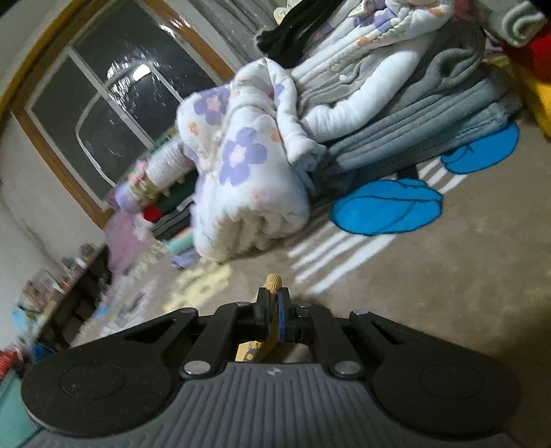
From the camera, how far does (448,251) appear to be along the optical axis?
120 millimetres

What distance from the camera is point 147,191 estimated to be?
358 millimetres

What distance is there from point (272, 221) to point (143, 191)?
241mm

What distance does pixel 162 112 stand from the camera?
1.459 meters

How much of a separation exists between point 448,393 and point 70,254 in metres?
2.491

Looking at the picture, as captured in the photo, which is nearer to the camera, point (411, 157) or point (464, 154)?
point (464, 154)

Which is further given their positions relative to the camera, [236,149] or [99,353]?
[236,149]

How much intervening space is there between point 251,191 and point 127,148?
174.3 cm

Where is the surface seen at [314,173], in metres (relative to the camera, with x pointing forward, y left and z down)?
(0.261, -0.044, -0.062)

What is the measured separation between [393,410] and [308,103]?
261 millimetres

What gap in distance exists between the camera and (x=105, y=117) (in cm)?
139.9

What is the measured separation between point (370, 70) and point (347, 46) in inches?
1.26

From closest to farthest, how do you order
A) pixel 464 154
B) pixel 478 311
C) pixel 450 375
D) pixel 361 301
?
pixel 450 375
pixel 478 311
pixel 361 301
pixel 464 154

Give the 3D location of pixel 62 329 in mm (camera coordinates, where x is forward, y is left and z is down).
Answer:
(1395, 1637, 751)

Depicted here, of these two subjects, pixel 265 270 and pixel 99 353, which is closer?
pixel 99 353

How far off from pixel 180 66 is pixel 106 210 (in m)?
1.180

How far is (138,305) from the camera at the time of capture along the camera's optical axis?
17.60 inches

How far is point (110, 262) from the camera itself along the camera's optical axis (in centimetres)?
168.8

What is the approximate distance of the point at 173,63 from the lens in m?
1.365

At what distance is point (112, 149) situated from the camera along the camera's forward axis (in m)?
1.496

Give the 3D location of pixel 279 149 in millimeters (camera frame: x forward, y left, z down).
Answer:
(217, -6, -73)

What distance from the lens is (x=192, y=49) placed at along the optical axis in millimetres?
1371

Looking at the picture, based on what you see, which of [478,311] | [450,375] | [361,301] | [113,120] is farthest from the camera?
[113,120]
